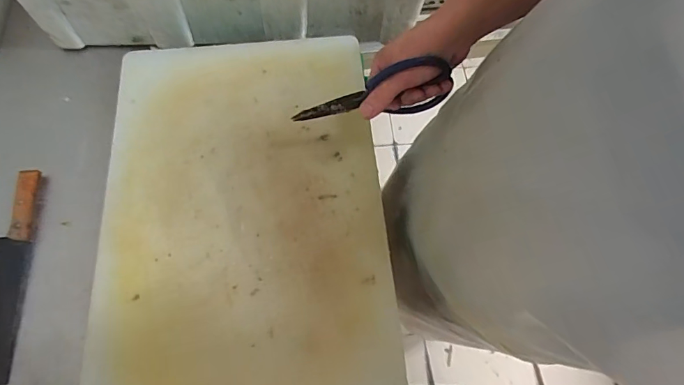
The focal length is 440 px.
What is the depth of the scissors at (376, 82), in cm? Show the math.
Edge pixels: (291, 117), (450, 77)
Actual size across the line of sight ≈ 20.4 cm
Apparent size = √((450 − 291)² + (117 − 77)²) = 164 px
Distance = focal length × actual size ÷ apparent size = 440 × 20.4 ÷ 164 = 54.7 cm
